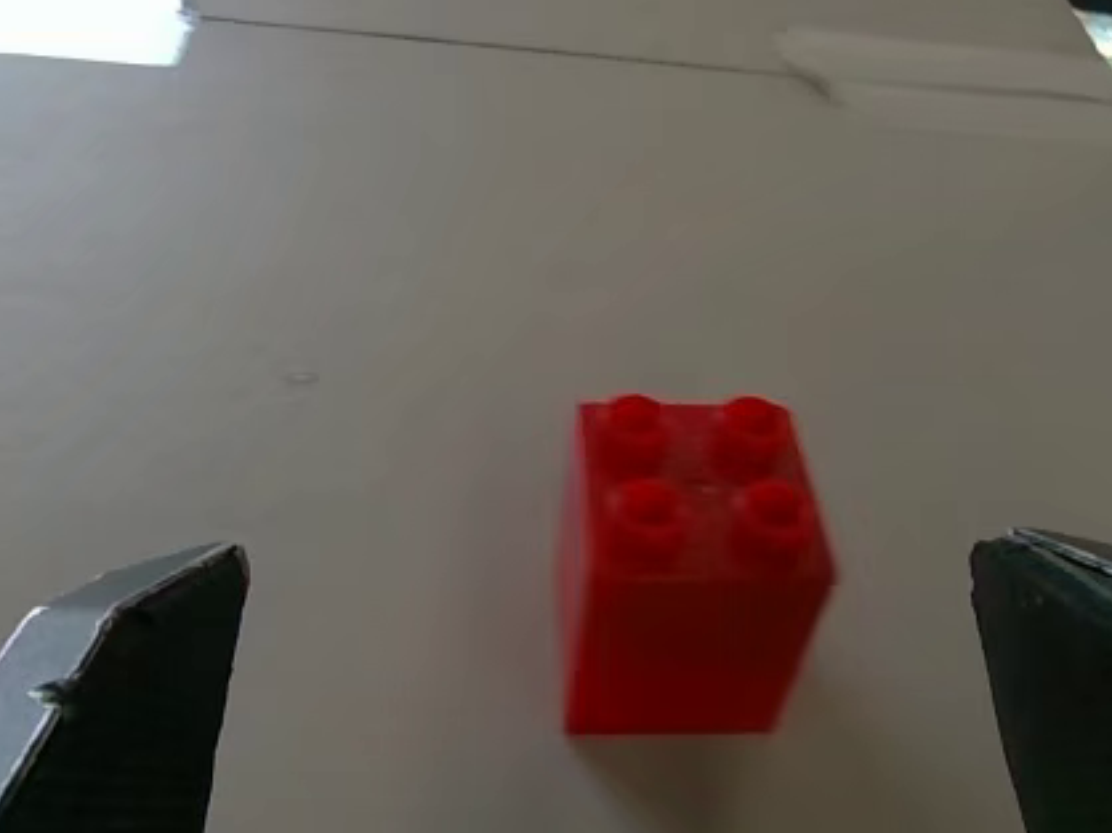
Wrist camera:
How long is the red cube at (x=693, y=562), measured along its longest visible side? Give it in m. My estimate is 0.047 metres.
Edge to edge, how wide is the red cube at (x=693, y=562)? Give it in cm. roughly 3.2 centimetres
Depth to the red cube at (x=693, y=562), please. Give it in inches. The depth is 5.1 inches.
